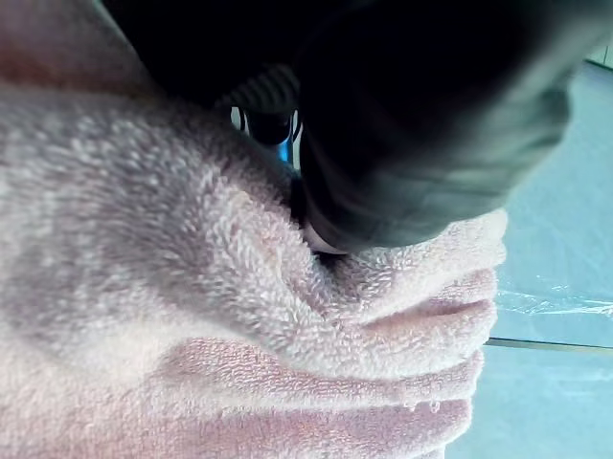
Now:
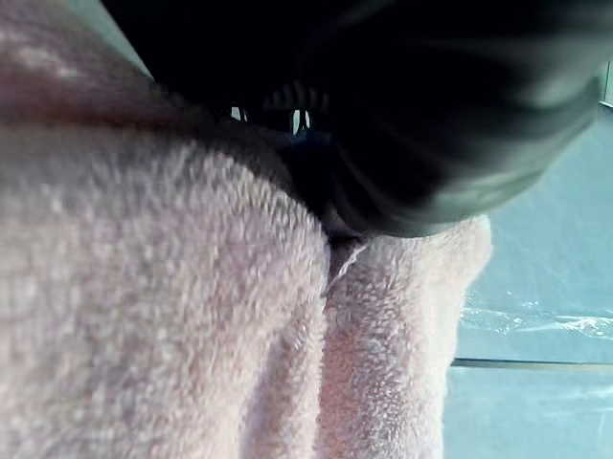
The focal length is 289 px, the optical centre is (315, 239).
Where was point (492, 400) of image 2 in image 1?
[513, 377]
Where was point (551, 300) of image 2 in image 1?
[580, 285]
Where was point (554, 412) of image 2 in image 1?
[573, 392]
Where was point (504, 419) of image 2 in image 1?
[523, 395]
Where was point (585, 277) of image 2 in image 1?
out of view
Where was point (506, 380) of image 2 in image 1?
[527, 359]
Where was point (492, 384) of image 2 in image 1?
[514, 362]
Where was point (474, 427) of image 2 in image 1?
[493, 401]
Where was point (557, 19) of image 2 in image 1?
on the gripper
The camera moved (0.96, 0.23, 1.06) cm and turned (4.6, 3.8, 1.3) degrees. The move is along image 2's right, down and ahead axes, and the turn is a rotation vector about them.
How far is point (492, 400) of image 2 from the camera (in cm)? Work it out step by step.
Match in image 1: (513, 377)
Lens distortion: small
Corrected for the turn = (513, 377) rotated by (-4.6, -3.8, -1.3) degrees = (497, 396)
Disparity in x = 497 − 492 = 5 px, too small to triangulate
Depth ≈ 22.0 cm
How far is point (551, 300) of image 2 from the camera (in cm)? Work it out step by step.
Match in image 1: (580, 285)
Lens distortion: small
Corrected for the turn = (580, 285) rotated by (-4.6, -3.8, -1.3) degrees = (551, 300)
Disparity in x = 551 − 551 = 0 px, too small to triangulate
Depth ≈ 23.0 cm
